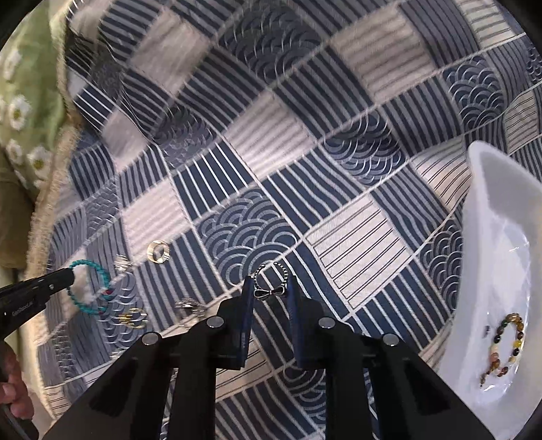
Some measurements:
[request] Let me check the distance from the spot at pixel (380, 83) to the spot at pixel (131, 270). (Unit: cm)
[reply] 29.5
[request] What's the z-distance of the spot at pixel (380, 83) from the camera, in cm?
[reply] 14.5
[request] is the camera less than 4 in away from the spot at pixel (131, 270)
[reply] no
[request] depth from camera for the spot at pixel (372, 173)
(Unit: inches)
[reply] 7.5
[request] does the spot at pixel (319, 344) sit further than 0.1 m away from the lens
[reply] no
